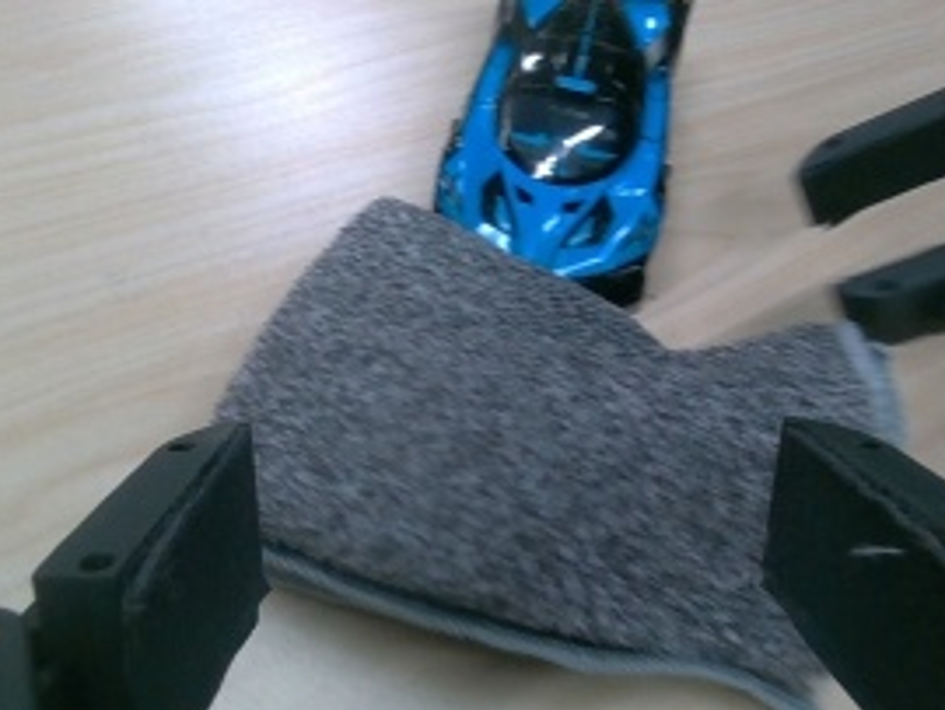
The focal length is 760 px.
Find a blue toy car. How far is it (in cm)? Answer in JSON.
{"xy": [551, 183], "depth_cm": 21.9}
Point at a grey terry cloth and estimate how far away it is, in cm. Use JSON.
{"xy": [516, 459], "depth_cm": 17.8}
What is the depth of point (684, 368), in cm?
19.7
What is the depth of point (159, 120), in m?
0.25
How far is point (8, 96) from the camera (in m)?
0.25
